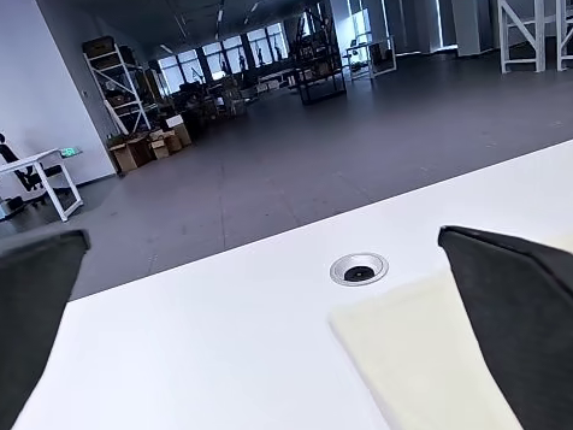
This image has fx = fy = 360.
(1) Where along the depth axis is the spot at (x=165, y=370), counting from the camera? Report lengths in inches.
Solution: 13.4
(2) Where along the depth axis is the spot at (x=483, y=398), counting from the camera? Report lengths in inches.
Solution: 9.1
(3) Where along the depth axis is the spot at (x=548, y=204), counting from the camera? Report lengths in inches.
Solution: 16.6
(4) Where along the depth axis is the spot at (x=343, y=422), counting from the camera? Report lengths in inches.
Solution: 9.6
